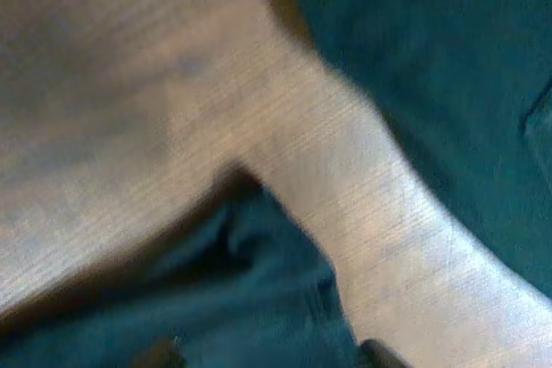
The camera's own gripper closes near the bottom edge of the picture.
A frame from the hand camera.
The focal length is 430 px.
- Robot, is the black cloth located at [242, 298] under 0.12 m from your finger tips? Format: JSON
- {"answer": true}
